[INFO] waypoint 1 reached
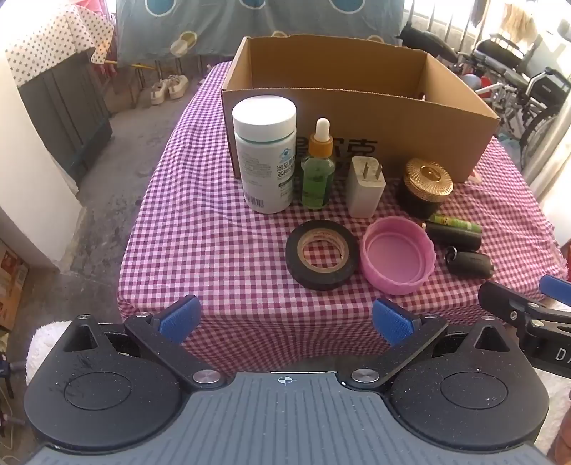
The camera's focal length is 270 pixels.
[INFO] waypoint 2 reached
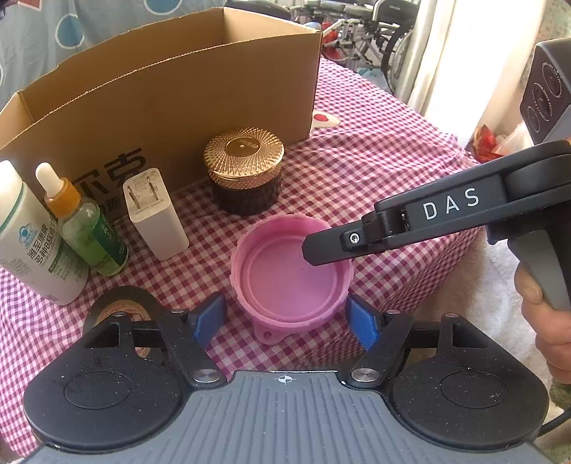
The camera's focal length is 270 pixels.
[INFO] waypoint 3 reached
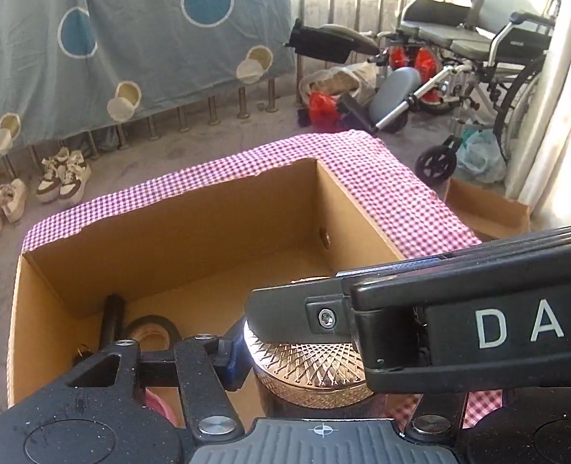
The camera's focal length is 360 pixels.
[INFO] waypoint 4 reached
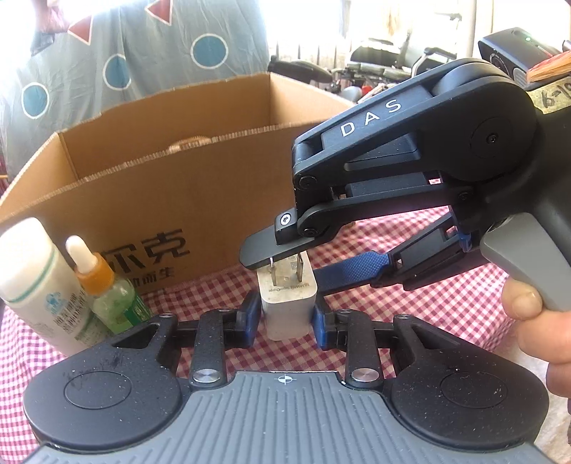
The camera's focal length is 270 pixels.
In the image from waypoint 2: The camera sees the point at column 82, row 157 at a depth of 13.3 cm.
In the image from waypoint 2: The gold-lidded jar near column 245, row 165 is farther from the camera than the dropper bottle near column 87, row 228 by 4.0 cm.
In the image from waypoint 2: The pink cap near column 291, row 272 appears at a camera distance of 15.4 cm.
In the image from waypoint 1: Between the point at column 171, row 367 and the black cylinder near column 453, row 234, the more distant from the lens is the black cylinder near column 453, row 234.
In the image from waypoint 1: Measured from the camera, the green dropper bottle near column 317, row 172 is 23.2 cm away.
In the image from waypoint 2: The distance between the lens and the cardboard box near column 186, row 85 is 14.4 cm.
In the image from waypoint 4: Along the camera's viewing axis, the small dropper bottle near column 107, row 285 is 12.6 cm out.
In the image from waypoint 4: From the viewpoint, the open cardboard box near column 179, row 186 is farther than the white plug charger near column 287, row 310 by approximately 3.3 cm.
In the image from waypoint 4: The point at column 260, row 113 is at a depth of 33.3 cm.
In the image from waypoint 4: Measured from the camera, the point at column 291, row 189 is 18.7 cm away.
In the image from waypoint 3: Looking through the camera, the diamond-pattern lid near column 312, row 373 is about 10.3 cm away.
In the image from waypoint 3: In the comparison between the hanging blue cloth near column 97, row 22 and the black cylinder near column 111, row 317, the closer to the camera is the black cylinder.
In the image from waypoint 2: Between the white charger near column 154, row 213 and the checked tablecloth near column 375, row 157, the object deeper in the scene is the checked tablecloth.
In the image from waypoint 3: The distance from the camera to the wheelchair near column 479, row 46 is 94.7 cm.
